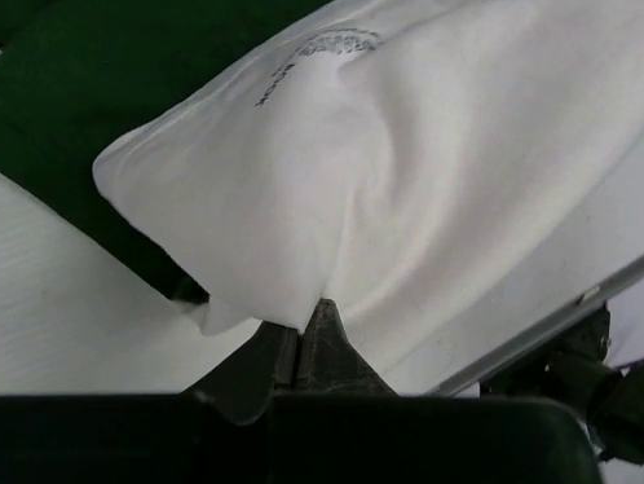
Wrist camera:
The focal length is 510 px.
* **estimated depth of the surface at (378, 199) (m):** 0.154
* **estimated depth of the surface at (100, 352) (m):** 0.276
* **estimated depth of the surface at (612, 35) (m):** 0.167
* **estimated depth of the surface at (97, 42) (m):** 0.233
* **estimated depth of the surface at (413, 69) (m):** 0.168
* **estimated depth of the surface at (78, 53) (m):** 0.231
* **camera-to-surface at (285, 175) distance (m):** 0.143
